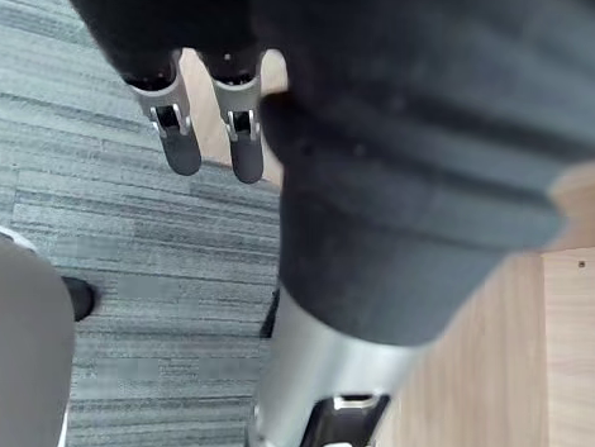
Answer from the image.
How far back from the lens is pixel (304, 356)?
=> 2.7 inches
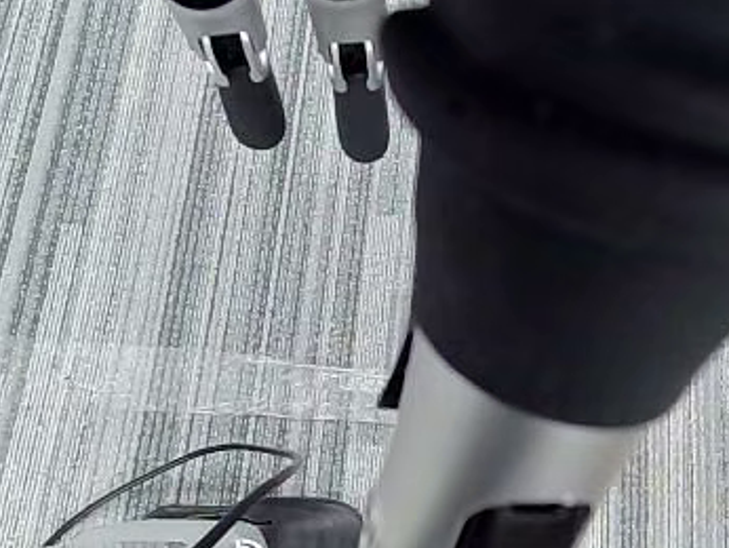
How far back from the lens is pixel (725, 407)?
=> 24.3 inches
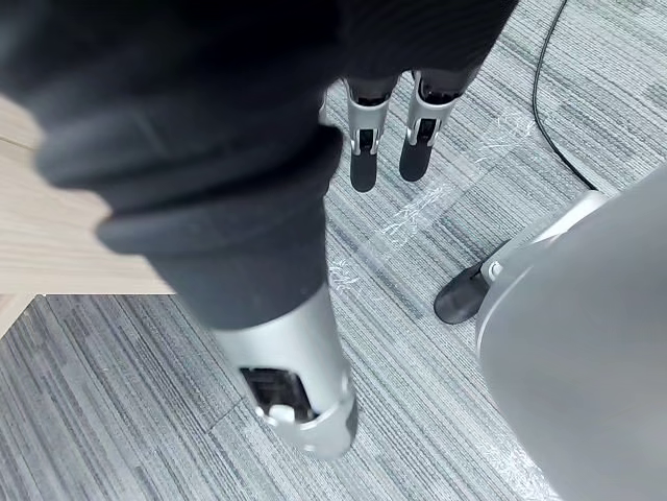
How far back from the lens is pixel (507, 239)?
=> 20.7 inches
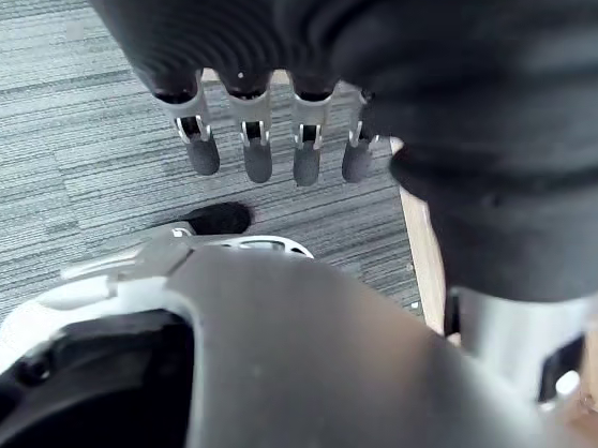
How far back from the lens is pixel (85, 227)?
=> 21.0 inches
